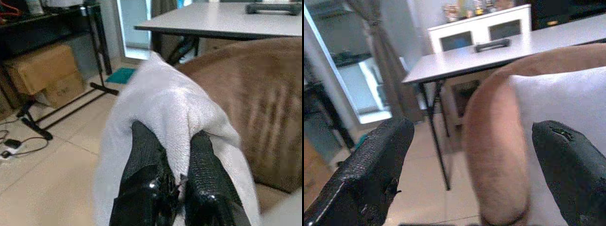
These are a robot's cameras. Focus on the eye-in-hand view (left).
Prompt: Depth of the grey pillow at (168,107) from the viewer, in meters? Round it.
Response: The depth is 0.07 meters.

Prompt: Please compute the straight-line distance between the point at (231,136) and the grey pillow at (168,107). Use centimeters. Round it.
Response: Somewhere around 6 centimeters.

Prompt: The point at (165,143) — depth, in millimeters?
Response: Looks like 66 millimeters.

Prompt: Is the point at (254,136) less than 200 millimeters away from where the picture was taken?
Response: no

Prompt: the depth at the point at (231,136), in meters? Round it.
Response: Roughly 0.12 meters from the viewpoint.

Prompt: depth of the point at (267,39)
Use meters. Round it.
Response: Depth: 0.50 meters.

